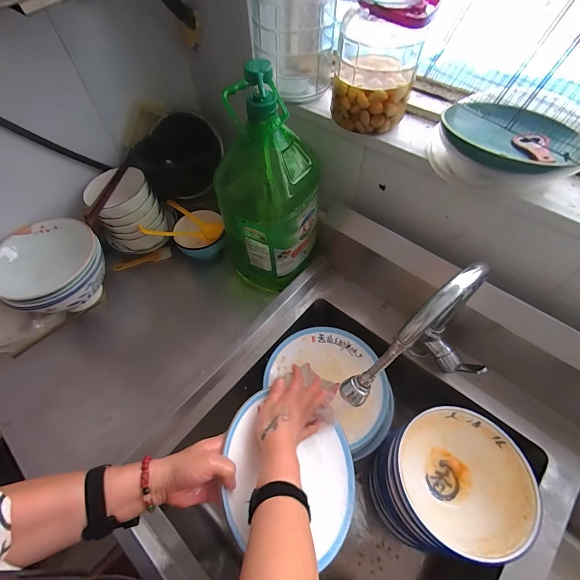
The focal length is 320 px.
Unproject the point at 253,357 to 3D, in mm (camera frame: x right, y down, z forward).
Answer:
(-78, 143, 667)

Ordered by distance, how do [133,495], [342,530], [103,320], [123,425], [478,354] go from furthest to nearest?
1. [103,320]
2. [478,354]
3. [123,425]
4. [342,530]
5. [133,495]

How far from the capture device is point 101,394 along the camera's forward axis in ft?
2.191

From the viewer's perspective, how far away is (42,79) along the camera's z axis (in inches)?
23.50

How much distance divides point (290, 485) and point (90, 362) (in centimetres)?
60.7

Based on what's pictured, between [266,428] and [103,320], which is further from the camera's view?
[103,320]

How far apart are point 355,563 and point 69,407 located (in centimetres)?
68.9

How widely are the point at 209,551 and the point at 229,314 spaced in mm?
501

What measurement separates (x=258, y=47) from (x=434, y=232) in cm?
48.3

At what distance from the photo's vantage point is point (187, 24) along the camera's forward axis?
0.697 m

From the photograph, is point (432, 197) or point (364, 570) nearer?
point (432, 197)

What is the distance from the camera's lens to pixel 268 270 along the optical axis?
2.324 feet

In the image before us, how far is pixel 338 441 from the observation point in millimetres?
537

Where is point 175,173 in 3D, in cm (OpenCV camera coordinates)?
(-28.4, -28.8, 76.9)

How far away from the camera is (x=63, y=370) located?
71.3cm

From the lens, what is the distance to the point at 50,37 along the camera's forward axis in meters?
0.546

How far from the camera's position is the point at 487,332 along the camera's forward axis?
2.135 ft

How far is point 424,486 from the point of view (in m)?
0.550

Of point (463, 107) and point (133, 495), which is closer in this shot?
point (133, 495)

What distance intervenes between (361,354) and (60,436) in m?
0.631

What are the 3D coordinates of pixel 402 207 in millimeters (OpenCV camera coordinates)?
(226, -167, 649)

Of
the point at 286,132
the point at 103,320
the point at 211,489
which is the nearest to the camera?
the point at 211,489

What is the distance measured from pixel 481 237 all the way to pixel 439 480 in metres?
0.434
